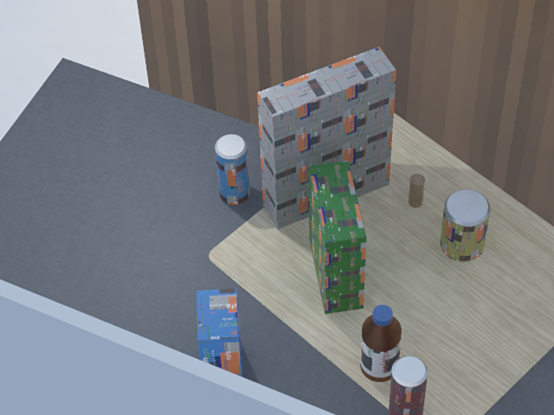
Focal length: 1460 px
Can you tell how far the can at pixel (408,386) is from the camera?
That's 7.0 ft.

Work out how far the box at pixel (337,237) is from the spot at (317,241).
roughly 0.4 ft

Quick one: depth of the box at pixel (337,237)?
Estimated at 7.2 ft.

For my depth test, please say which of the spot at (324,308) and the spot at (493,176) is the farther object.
The spot at (493,176).

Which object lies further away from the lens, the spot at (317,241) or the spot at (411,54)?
The spot at (411,54).

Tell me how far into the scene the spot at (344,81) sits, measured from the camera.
7.4 ft, roughly.

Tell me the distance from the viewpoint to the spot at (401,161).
It's roughly 8.3 ft from the lens.

